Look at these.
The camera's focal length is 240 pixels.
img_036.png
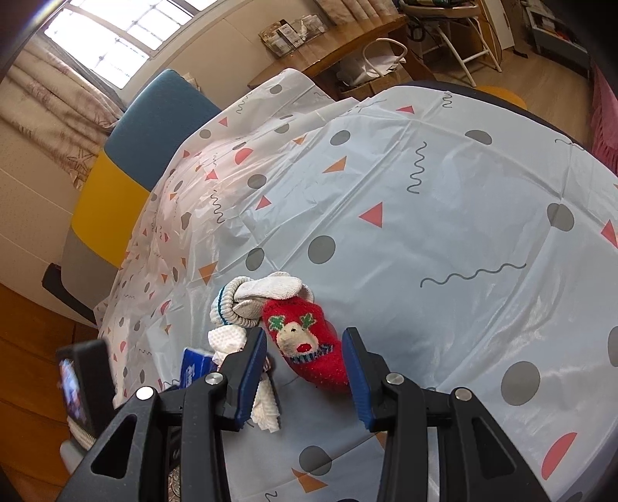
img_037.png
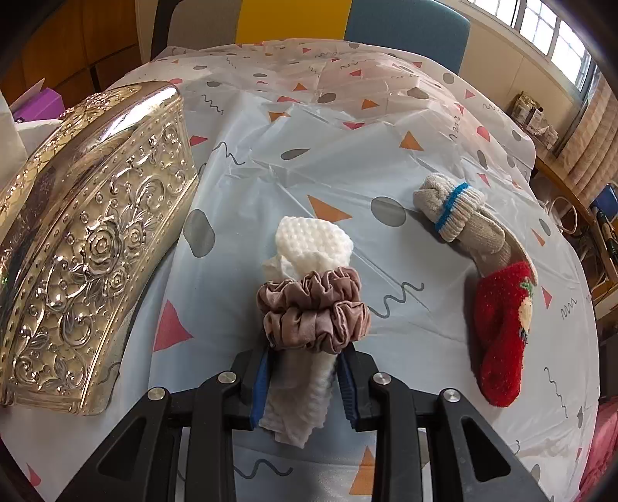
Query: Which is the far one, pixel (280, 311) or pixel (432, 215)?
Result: pixel (432, 215)
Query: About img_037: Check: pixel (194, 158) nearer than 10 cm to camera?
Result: No
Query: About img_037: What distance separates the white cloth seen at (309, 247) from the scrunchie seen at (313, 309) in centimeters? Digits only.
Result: 3.4
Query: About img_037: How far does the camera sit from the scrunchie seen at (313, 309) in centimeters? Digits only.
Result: 9.9
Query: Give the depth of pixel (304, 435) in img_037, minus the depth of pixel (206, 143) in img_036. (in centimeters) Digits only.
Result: -43.0
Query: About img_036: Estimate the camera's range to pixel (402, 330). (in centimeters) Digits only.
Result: 16.5
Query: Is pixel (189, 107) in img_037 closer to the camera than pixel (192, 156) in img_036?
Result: Yes
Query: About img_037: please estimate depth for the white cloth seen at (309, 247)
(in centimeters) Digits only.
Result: 11.8
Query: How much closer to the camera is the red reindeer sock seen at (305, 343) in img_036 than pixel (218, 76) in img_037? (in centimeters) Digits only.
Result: 17.0
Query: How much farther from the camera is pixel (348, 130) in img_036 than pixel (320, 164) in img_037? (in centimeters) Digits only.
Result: 9.5
